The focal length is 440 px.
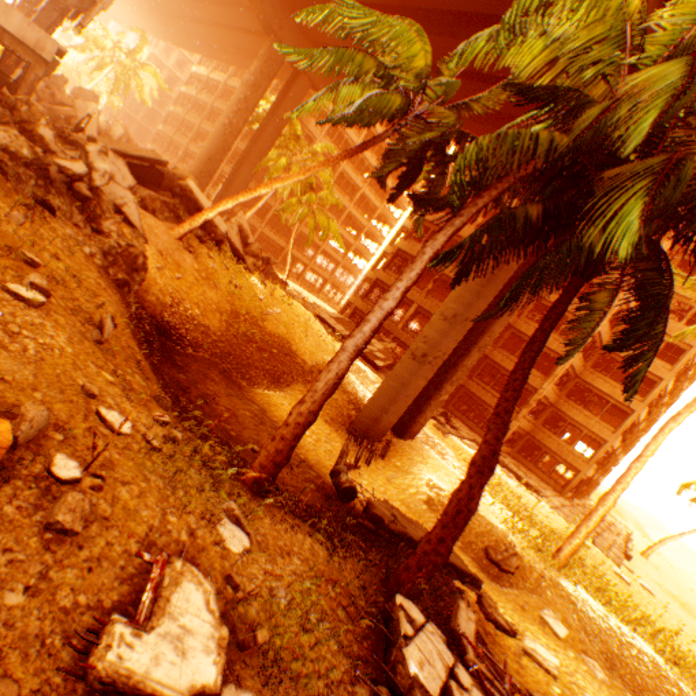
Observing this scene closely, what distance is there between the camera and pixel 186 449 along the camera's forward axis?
6.01m

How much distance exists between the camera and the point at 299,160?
3546cm

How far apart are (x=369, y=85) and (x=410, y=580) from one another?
1355 centimetres

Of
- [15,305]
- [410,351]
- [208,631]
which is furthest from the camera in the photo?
[410,351]

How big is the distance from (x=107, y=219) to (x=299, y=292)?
3413cm

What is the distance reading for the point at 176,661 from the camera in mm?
3015

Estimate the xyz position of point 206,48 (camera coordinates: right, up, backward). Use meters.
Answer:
(-16.01, 33.50, -49.60)

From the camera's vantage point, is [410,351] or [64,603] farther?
[410,351]

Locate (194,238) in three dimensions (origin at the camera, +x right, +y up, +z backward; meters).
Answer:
(-6.53, 4.61, -18.28)

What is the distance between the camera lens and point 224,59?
48920mm

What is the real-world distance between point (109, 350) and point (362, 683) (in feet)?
19.4

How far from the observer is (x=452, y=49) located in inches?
902

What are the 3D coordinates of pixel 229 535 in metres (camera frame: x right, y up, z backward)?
(-1.34, -2.12, -4.76)

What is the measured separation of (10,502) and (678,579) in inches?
2101

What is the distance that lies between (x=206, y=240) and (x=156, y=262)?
4504mm

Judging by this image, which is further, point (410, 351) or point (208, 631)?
point (410, 351)

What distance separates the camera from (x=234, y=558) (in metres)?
4.48

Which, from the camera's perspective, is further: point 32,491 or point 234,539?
point 234,539

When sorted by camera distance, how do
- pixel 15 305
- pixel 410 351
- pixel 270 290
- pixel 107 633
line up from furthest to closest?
1. pixel 270 290
2. pixel 410 351
3. pixel 15 305
4. pixel 107 633

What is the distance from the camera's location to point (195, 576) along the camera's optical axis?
12.2 ft

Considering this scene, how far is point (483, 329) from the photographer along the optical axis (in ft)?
66.9

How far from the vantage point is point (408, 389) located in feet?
60.8

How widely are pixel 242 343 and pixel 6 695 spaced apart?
16085mm
